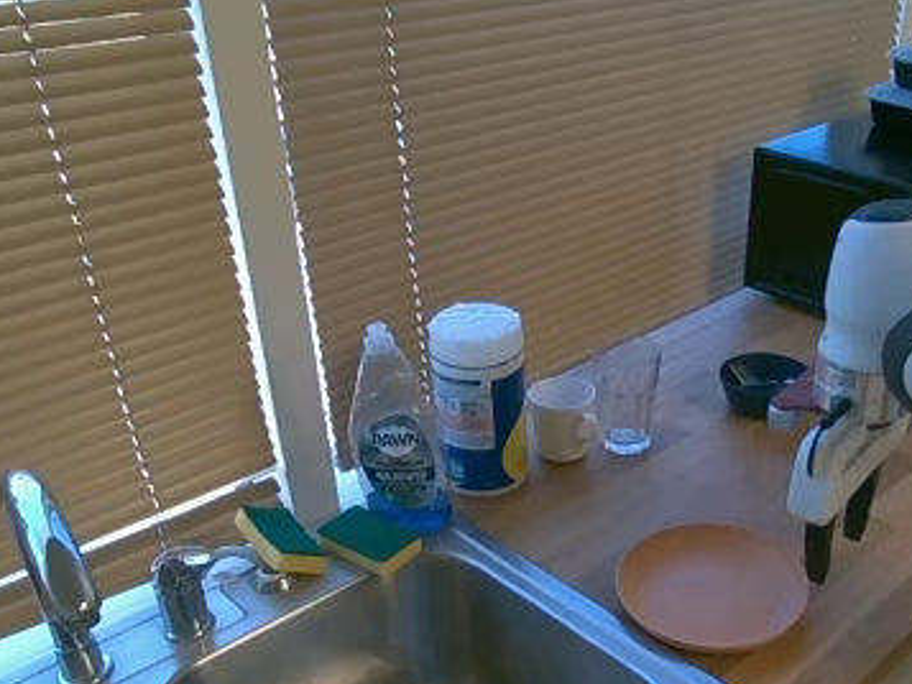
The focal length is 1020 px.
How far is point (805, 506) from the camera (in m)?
0.866
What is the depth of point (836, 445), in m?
0.844
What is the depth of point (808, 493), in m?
0.860
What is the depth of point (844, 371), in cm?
85.6
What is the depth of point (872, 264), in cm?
80.6
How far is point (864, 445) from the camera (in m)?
0.906
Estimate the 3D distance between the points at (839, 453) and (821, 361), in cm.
8.4
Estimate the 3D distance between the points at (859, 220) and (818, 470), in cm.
20.5
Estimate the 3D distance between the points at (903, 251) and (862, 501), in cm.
29.1
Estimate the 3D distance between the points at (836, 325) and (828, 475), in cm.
12.5
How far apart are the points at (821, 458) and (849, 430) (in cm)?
4.0
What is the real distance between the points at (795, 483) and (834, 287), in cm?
16.6
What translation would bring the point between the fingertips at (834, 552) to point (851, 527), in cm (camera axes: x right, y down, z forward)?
2.4, -2.2, 2.4
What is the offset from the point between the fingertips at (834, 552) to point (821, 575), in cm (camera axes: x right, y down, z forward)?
-2.3, 1.6, -4.1
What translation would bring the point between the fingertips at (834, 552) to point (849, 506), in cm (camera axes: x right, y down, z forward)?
1.9, -4.3, 1.6
